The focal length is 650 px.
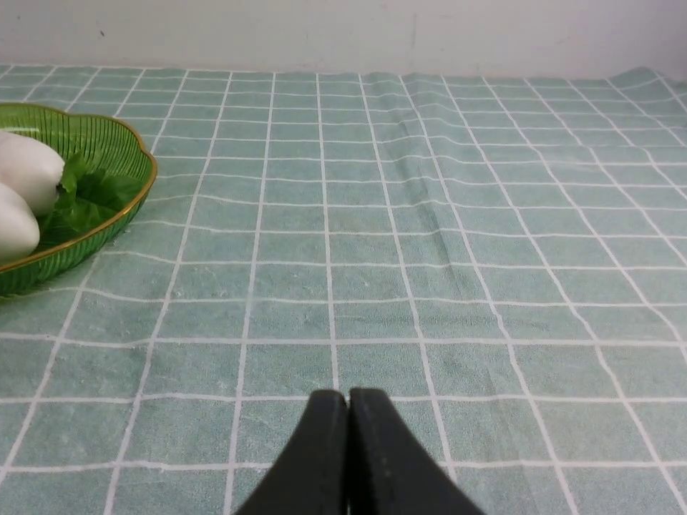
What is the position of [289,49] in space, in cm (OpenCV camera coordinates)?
(-6.1, -23.4, 73.3)

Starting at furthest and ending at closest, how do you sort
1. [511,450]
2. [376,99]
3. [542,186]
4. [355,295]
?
1. [376,99]
2. [542,186]
3. [355,295]
4. [511,450]

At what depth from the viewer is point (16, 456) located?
28.0 centimetres

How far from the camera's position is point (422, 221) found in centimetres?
47.0

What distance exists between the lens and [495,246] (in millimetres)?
446

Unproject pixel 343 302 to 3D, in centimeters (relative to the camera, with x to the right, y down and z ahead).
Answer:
(0.0, 2.7, 38.3)

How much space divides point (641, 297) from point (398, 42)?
1.440 ft

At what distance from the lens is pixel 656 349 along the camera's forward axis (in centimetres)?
36.5

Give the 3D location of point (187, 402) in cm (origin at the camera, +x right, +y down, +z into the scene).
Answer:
(-7.6, 7.0, 31.1)

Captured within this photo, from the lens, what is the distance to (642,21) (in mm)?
732

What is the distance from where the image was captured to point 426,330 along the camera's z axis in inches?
14.46

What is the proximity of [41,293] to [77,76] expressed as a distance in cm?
41.2

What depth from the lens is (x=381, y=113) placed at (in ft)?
2.114

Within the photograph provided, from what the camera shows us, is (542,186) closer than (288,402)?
No

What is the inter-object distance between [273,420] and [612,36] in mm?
635

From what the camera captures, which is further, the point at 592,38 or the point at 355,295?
the point at 592,38

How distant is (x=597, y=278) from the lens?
1.379 feet

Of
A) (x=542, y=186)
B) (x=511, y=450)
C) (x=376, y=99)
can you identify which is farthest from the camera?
(x=376, y=99)

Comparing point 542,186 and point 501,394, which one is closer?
point 501,394

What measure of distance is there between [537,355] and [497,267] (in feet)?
0.279

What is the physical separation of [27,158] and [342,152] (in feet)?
0.832

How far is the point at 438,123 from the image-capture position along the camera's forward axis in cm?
62.5

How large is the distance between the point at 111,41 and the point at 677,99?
0.616 m
